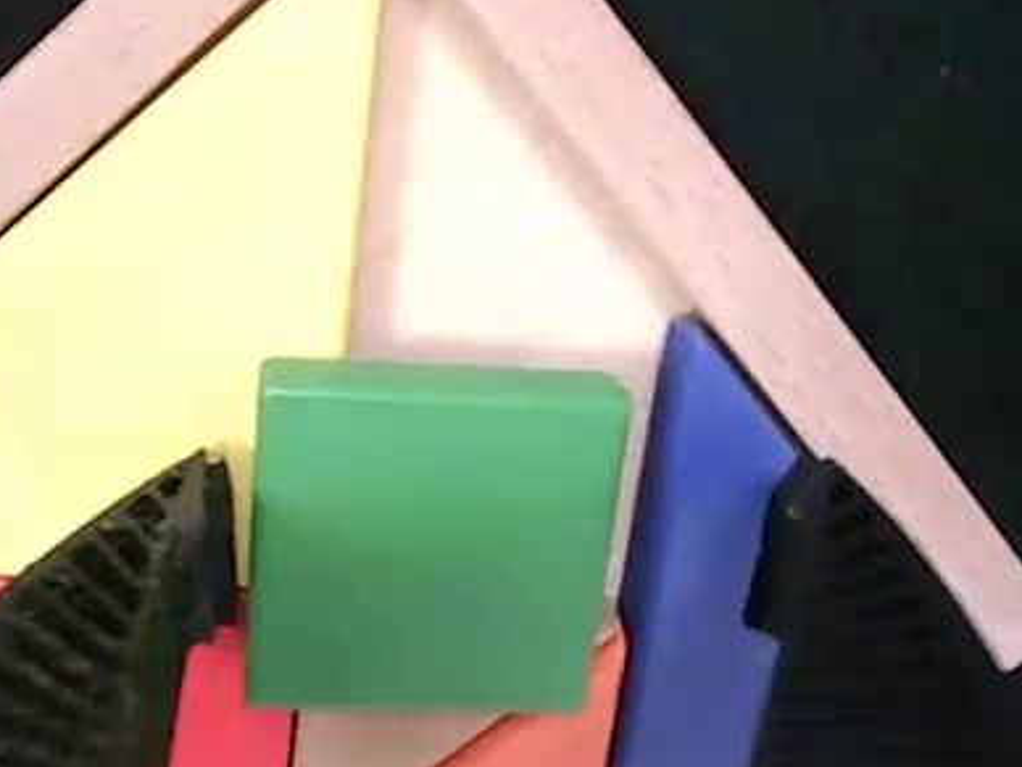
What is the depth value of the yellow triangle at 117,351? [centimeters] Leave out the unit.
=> 12.5
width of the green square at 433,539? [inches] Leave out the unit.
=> 1.4
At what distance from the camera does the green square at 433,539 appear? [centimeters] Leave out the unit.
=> 11.7
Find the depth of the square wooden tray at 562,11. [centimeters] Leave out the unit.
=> 11.8
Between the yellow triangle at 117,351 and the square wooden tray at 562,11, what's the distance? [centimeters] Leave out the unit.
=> 5.7
